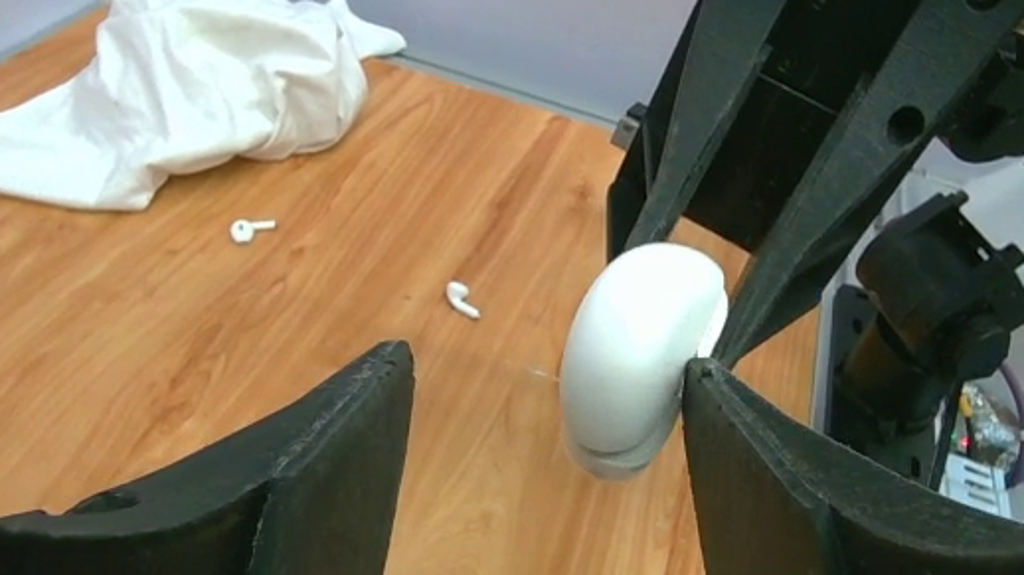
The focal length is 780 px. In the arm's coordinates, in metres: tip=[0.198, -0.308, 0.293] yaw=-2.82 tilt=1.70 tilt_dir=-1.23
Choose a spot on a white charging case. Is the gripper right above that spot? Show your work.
White charging case: at (641, 352)
Going straight down, the gripper lands: below the picture
Gap right in the picture ≈ 0.018 m
Gap up in the picture ≈ -0.003 m
Picture right, in the arm's axes = (cos(yaw), sin(yaw)) = (cos(-2.82), sin(-2.82)) = (-0.949, -0.316)
Picture up, in the arm's axes = (-sin(yaw), cos(yaw)) = (0.316, -0.949)
Move = gap right * picture right + gap up * picture up = 0.018 * (-0.949, -0.316) + (-0.003) * (0.316, -0.949) = (-0.018, -0.003) m
New position = tip + move = (0.198, -0.308) + (-0.018, -0.003) = (0.180, -0.311) m
Length of the move = sqrt((-0.018)^2 + (-0.003)^2) = 0.018 m
Lined up (within 0.02 m)? 0.018 < 0.02, so yes
